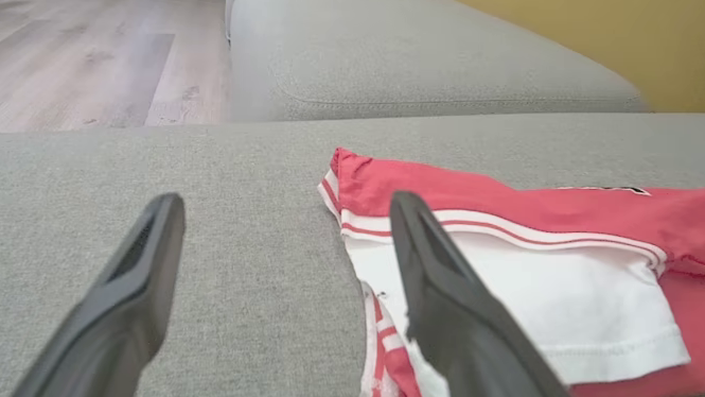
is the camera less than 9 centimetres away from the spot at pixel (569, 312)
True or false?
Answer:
False
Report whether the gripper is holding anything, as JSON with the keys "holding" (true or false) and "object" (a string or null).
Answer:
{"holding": false, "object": null}
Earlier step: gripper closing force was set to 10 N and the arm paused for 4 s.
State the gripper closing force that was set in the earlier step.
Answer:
10 N
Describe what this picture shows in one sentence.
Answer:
A red and white garment with striped trim lies on a grey upholstered surface, with two dark gripper fingers in the foreground and a wood-look floor in the upper left.
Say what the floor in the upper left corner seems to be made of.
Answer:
Wood or wood-look planks
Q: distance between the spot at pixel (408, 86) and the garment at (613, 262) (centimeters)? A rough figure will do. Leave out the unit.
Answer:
46
